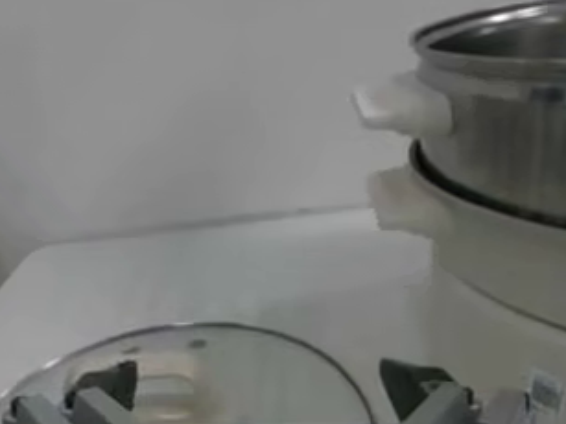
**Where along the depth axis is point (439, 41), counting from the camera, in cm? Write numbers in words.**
forty-one centimetres

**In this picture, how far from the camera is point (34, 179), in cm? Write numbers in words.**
sixty-nine centimetres

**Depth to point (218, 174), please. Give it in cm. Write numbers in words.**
sixty-nine centimetres

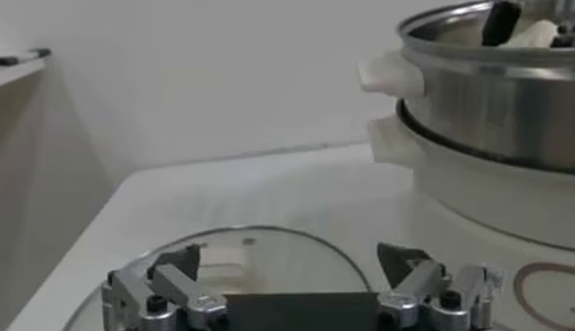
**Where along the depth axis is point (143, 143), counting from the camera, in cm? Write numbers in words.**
seventy-three centimetres

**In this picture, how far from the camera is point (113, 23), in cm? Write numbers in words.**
sixty-five centimetres

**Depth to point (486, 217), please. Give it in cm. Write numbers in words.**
thirty-two centimetres

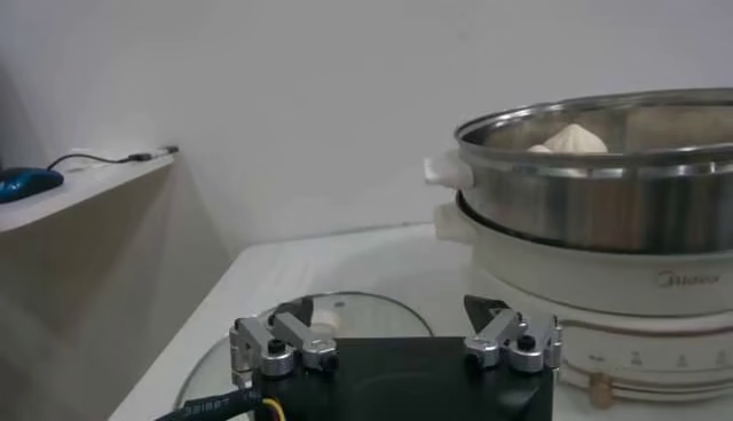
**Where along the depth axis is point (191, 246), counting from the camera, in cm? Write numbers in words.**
seventy-nine centimetres

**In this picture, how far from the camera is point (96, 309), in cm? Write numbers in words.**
eighty-six centimetres

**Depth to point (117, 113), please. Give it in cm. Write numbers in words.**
seventy centimetres

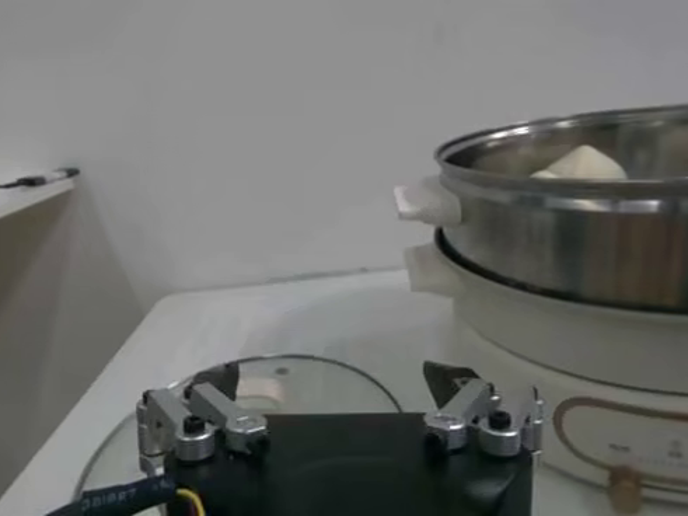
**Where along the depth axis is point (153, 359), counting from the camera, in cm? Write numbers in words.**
fifty-five centimetres

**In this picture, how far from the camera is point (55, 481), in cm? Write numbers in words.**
thirty-eight centimetres

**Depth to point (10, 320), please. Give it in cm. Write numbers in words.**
seventy-five centimetres

